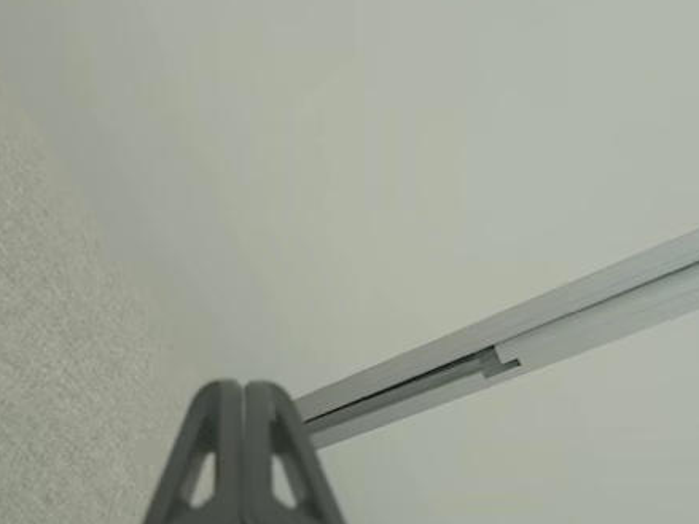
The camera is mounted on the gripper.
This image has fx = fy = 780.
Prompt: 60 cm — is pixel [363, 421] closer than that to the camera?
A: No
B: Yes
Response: A

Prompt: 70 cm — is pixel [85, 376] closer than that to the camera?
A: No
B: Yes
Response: B

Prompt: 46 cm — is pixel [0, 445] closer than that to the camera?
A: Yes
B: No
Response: A

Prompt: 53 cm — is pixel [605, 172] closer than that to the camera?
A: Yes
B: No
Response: B

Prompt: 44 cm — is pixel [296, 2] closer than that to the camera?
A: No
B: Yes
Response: A

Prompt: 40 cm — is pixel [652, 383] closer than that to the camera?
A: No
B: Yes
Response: A

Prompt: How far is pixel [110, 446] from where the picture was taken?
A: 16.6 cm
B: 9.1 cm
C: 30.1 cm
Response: C

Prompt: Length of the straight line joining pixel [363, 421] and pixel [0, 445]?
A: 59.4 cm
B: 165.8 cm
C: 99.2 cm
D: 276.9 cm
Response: A

